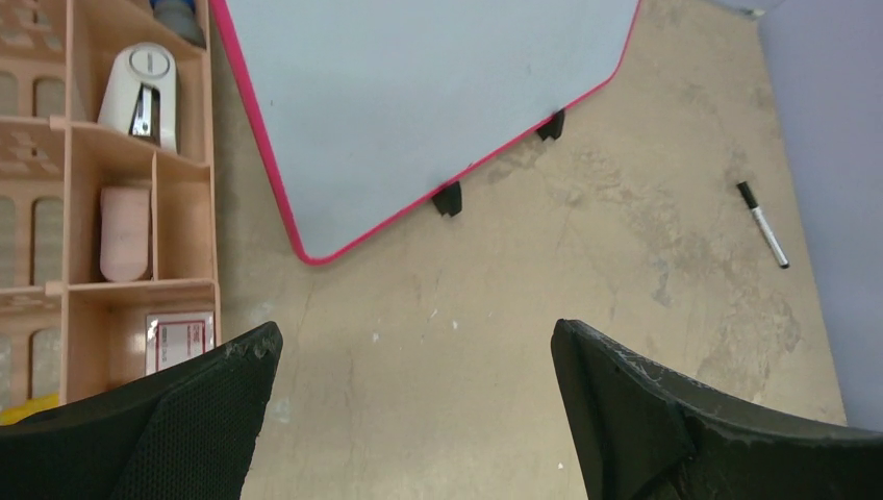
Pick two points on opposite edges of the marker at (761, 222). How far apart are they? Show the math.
Actual span ≈ 14.4 cm
Edges: (740, 182), (786, 268)
Apparent span = √((786 − 740)² + (268 − 182)²) = 98 px
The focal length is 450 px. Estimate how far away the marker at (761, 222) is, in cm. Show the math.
Distance = focal length × actual span ÷ apparent span = 450 × 14.4 ÷ 98 = 66.1 cm
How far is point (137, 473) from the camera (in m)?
0.077
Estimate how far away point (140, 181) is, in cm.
27.3
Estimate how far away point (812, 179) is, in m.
0.718
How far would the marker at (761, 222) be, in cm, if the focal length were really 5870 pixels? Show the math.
Distance = focal length × actual span ÷ apparent span = 5870 × 14.4 ÷ 98 = 862.5 cm
